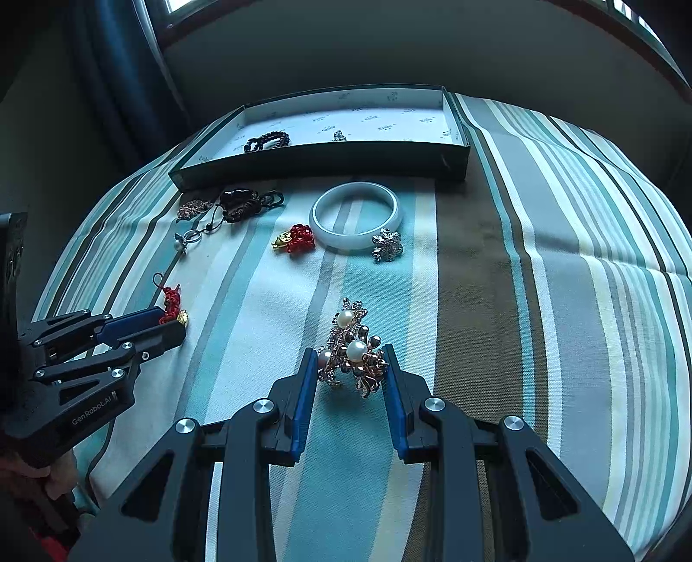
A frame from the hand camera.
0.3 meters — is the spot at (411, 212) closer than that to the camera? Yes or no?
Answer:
Yes
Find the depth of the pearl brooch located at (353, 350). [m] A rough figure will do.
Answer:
~0.11 meters
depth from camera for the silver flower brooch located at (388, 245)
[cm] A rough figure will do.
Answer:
~16 centimeters
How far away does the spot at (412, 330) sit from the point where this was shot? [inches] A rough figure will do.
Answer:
~6 inches
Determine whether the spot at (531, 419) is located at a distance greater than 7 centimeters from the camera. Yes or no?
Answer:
Yes
